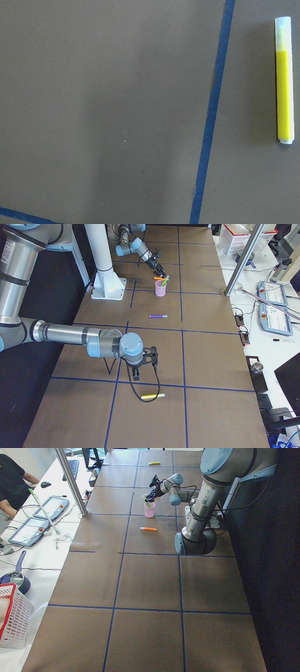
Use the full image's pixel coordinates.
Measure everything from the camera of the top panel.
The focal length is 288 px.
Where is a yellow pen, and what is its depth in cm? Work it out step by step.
Pixel: (283, 81)
Opposite edges: (282, 17), (286, 144)
Apparent span = √((286 - 282)² + (144 - 17)²) = 127 px
True span ≈ 13.3 cm
Depth = focal length × true span / apparent span = 288 × 13.3 / 127 = 30.2 cm
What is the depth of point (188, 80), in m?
0.325
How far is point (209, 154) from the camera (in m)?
0.322
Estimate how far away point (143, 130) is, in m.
0.333
